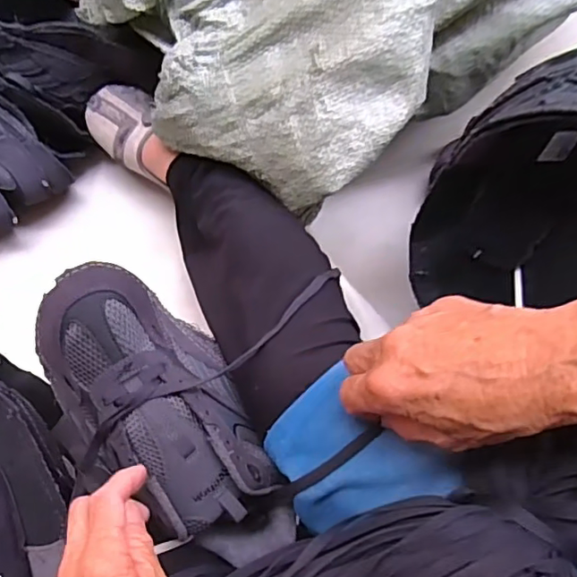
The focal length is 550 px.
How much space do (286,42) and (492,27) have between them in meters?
0.213

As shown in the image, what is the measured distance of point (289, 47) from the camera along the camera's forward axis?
1.864 ft

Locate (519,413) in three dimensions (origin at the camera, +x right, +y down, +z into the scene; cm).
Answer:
(10.0, 6.0, 27.1)

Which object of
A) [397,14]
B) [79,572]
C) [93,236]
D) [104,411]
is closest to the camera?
[79,572]

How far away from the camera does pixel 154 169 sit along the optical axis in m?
0.682

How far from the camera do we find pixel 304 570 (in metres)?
0.326

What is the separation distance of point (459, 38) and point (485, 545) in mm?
515

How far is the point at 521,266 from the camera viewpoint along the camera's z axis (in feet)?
1.980

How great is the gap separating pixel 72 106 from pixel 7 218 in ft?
0.508

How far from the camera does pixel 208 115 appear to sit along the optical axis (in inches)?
23.19

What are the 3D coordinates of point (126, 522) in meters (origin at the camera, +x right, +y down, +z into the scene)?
(-0.092, 0.133, 0.284)

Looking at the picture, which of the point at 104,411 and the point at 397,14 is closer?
the point at 104,411

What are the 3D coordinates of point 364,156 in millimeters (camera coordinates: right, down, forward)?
(55, -105, 539)

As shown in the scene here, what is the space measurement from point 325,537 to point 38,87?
597 mm

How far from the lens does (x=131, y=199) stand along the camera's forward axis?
76.1cm

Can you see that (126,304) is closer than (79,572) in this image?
No

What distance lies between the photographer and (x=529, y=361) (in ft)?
0.886

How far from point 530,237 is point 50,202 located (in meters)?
0.561

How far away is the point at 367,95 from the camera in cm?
54.1

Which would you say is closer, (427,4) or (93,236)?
(427,4)

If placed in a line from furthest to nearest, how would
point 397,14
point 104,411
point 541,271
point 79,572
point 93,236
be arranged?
point 93,236, point 541,271, point 397,14, point 104,411, point 79,572

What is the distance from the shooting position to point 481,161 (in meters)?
0.574

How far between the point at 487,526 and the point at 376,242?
52.8cm
